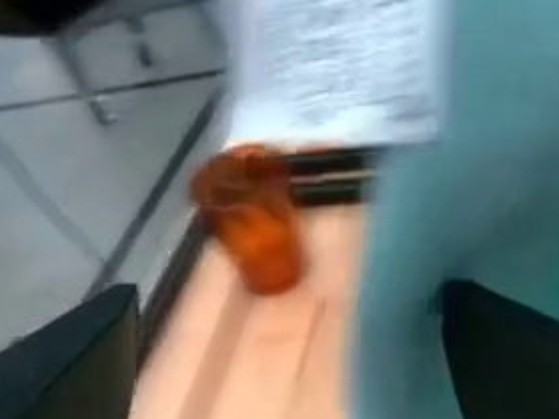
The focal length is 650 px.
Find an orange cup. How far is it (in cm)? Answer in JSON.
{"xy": [239, 191], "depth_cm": 58.8}
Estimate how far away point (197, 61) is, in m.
3.173
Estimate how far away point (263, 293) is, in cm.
58.6
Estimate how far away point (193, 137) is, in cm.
263.6
